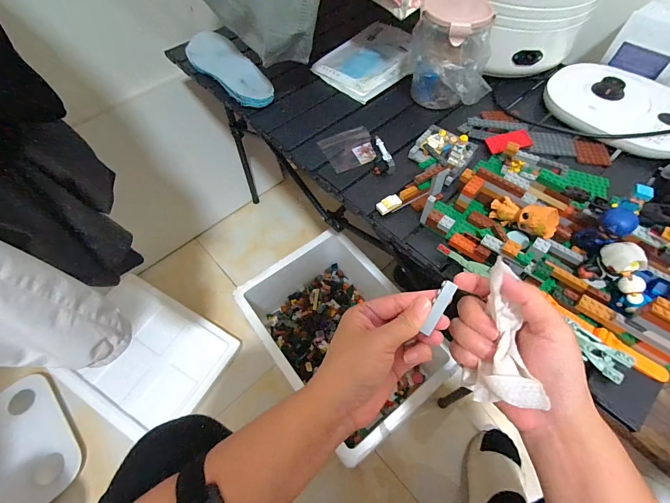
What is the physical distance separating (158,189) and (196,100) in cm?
26.6

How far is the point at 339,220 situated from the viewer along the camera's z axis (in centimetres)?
69.2

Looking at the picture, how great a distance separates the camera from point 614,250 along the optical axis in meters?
0.352

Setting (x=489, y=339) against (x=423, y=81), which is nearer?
(x=489, y=339)

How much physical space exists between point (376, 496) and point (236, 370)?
42.0 centimetres

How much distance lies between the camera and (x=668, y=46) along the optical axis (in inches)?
21.25

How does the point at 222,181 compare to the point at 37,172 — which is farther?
the point at 222,181

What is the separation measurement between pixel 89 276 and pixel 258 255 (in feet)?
1.883

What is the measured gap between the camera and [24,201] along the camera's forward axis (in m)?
0.354

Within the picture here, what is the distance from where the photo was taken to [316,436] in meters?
0.240

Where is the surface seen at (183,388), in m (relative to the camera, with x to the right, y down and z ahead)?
(-0.355, 0.321, 0.770)

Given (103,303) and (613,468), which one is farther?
(103,303)

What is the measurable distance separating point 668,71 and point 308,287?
813 millimetres

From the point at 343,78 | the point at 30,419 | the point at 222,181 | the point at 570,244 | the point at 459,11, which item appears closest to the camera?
the point at 570,244

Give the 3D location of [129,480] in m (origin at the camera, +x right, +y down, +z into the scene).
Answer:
(-0.193, 0.215, 0.310)

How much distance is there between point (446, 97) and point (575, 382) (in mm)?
485

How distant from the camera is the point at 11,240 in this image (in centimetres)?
34.1

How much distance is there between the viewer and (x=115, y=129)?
78.3 centimetres

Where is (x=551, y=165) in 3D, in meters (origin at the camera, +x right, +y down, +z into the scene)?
(0.305, -0.121, 0.464)

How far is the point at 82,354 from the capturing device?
371 mm

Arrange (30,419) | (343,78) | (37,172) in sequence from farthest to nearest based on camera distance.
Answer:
1. (30,419)
2. (343,78)
3. (37,172)

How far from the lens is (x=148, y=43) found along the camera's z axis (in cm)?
75.2

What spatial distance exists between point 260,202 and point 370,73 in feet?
1.958
